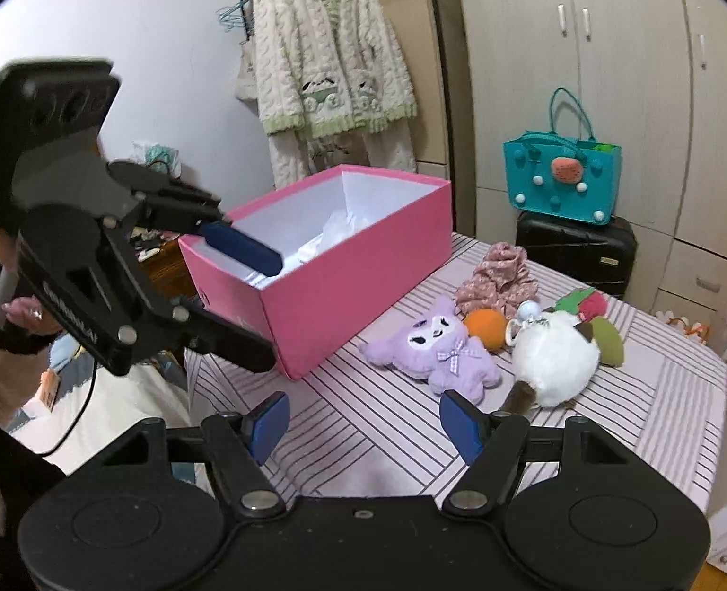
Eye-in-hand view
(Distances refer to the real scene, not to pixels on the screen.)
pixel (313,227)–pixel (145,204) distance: 37.9 centimetres
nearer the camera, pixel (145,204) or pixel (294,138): Pixel (145,204)
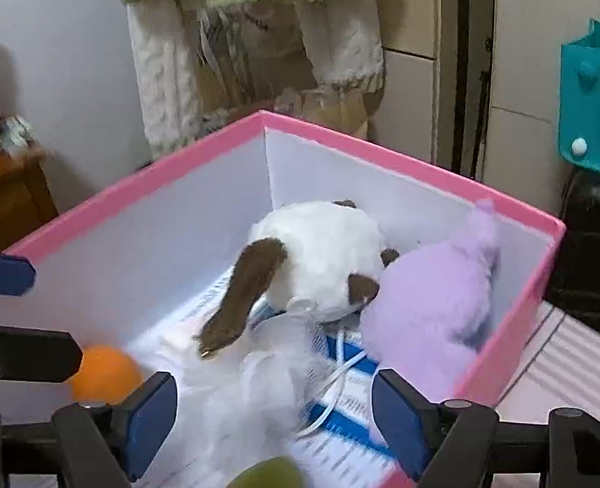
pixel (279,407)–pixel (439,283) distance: 9.5 centimetres
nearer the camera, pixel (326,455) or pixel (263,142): Pixel (326,455)
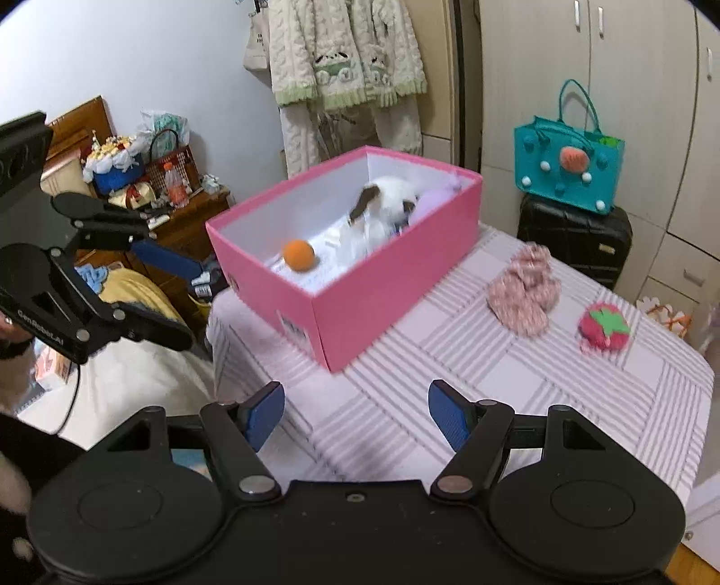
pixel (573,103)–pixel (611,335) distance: 84.5 centimetres
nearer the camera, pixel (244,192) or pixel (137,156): Pixel (137,156)
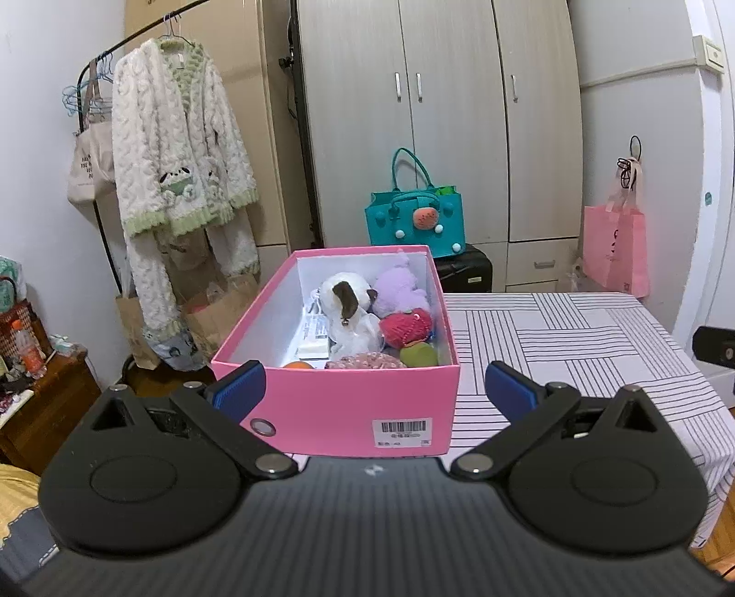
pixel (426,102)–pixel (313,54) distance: 42.7 centimetres
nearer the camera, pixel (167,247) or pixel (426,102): Pixel (426,102)
